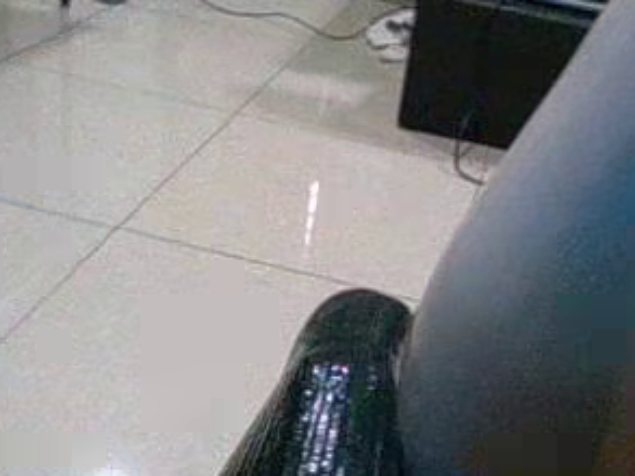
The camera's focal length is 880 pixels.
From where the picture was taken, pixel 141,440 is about 95 centimetres away.
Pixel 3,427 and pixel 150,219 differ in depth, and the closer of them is pixel 3,427.
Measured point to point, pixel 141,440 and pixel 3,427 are 14 centimetres apart.
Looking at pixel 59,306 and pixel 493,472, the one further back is pixel 59,306.
